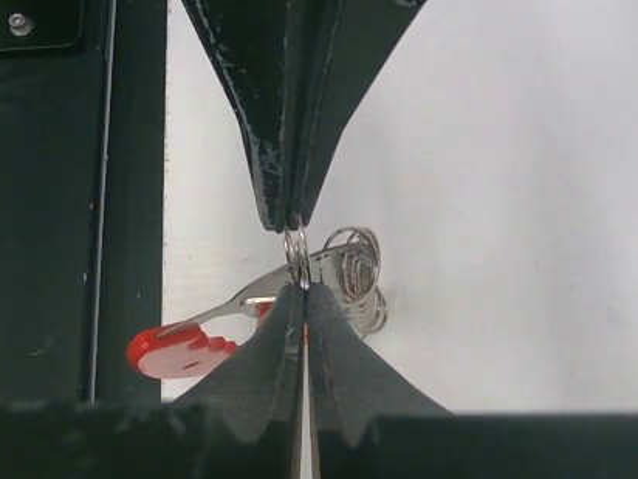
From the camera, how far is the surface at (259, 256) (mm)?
315 mm or so.
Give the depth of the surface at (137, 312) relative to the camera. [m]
The depth is 0.305 m.
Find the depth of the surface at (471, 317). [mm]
306 mm.
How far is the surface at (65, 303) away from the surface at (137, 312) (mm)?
About 36 mm, straight-line.
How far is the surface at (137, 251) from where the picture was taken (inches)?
12.5 in from the camera.
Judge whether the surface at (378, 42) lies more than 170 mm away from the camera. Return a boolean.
false
